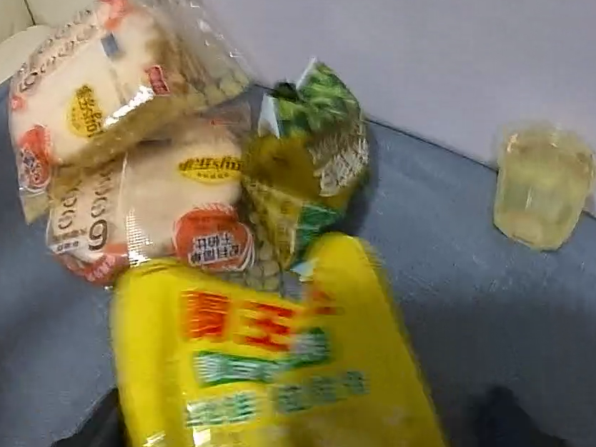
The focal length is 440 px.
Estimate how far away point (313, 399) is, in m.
0.091
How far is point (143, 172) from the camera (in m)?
0.133
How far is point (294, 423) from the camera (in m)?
0.088
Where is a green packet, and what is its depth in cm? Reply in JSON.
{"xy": [306, 156], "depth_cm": 12.0}
